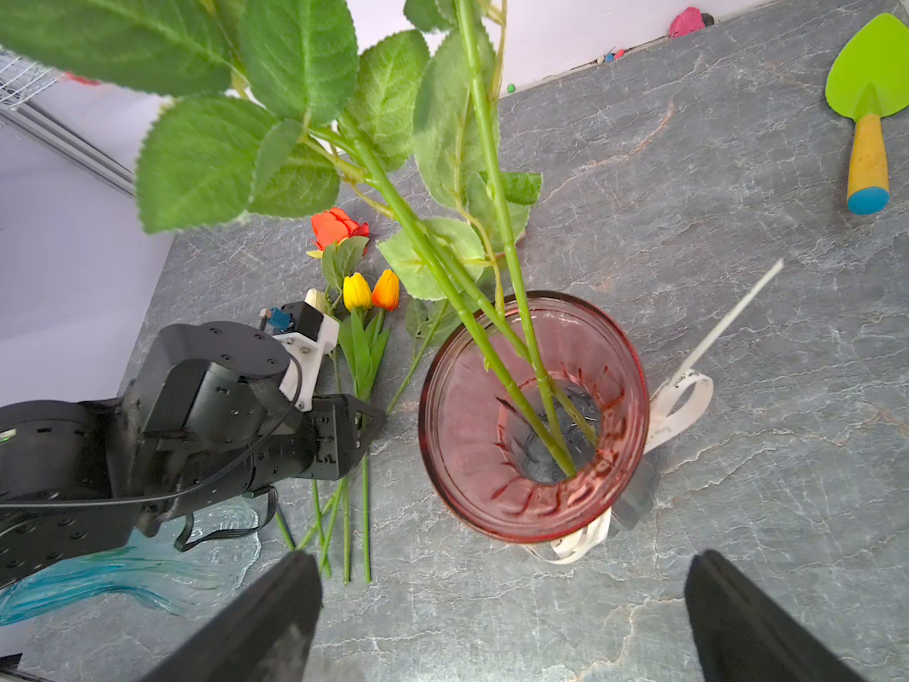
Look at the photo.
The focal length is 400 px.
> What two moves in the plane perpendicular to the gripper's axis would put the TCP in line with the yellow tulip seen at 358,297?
Left by 0.171 m, down by 0.074 m.
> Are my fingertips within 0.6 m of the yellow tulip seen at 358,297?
Yes.
